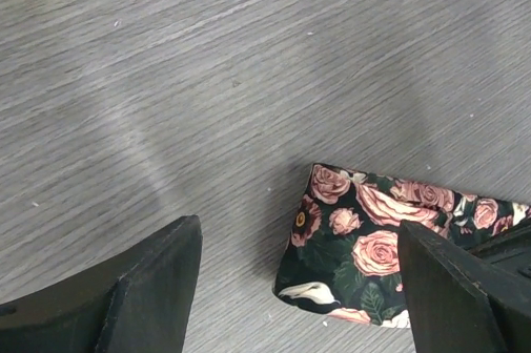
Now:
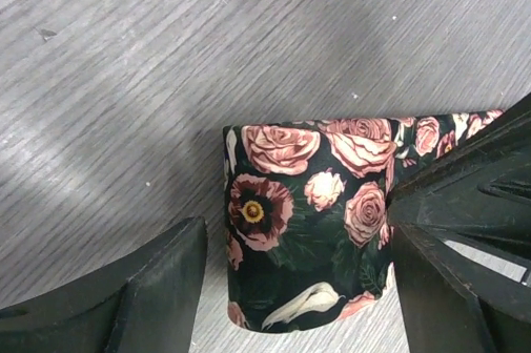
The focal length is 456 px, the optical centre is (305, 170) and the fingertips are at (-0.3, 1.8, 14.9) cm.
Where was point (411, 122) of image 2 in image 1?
[473, 198]
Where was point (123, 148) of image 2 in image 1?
[260, 161]
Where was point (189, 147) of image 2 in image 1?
[301, 172]
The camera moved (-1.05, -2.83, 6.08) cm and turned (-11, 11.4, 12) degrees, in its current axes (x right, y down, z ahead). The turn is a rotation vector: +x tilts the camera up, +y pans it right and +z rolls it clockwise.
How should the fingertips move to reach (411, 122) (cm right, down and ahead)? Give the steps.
Same point in image 1: (473, 198)
Lens distortion: small
Corrected for the turn = (473, 198) rotated by (11, -11.4, -12) degrees = (371, 86)
Parallax in x = 371 - 411 = -40 px
Pixels from centre = 371 - 305 = 66 px
Depth = (focal length * move right - pixels from centre * move ahead) / parallax = (456 * (-1.05) - 66 * 6.08) / (-40) = (-478.8 - 401.28) / (-40) = -880.08 / (-40) = 22.0 cm
Right of the camera = (x - centre x) * depth / focal length = (411 - 305) * 22.0 / 456 = 5.1 cm
Down from the camera = (y - centre y) * depth / focal length = (122 - 170) * 22.0 / 456 = -2.3 cm
Offset = (right, down, depth) - fingertips = (5.1, -2.3, 22.0) - (-0.3, 1.8, 14.9) = (5.4, -4.1, 7.1) cm
Would closing now pinch that exact spot? no
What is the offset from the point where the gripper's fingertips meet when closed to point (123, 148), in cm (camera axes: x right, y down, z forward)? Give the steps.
Same point in image 1: (260, 161)
Lens distortion: small
Corrected for the turn = (260, 161) rotated by (11, -11.4, -12) degrees = (153, 90)
Parallax in y = 90 - 148 = -58 px
Pixels from centre = 90 - 170 = -80 px
Depth = (focal length * move down - pixels from centre * move ahead) / parallax = (456 * (-2.83) - (-80) * 6.08) / (-58) = (-1290.48 - (-486.4)) / (-58) = -804.08 / (-58) = 13.9 cm
Right of the camera = (x - centre x) * depth / focal length = (123 - 305) * 13.9 / 456 = -5.5 cm
Down from the camera = (y - centre y) * depth / focal length = (148 - 170) * 13.9 / 456 = -0.7 cm
Offset = (right, down, depth) - fingertips = (-5.5, -0.7, 13.9) - (-0.3, 1.8, 14.9) = (-5.2, -2.5, -1.0) cm
Would closing now pinch that exact spot? no
